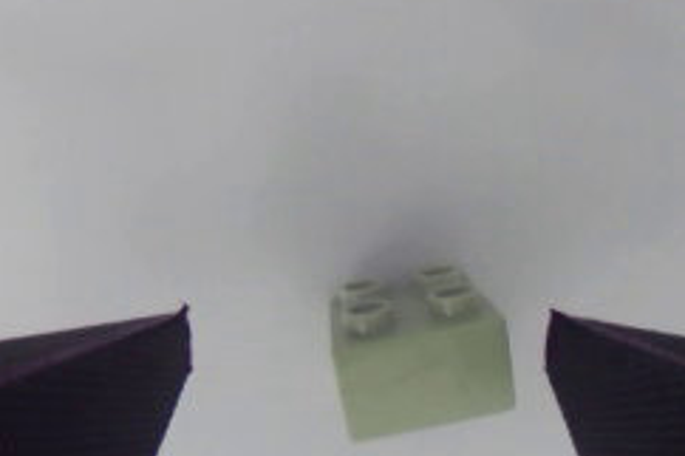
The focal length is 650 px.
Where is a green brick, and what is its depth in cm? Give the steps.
Position in the image: (423, 366)
Opposite edges: (335, 366), (508, 332)
Size in pixels = √((508 − 335)² + (366 − 332)²) = 176 px
Real size ≈ 3.1 cm
Distance = focal length × real size ÷ size in pixels = 650 × 3.1 ÷ 176 = 11.4 cm
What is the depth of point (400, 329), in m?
0.112
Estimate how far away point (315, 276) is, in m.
0.138
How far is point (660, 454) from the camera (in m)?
0.069
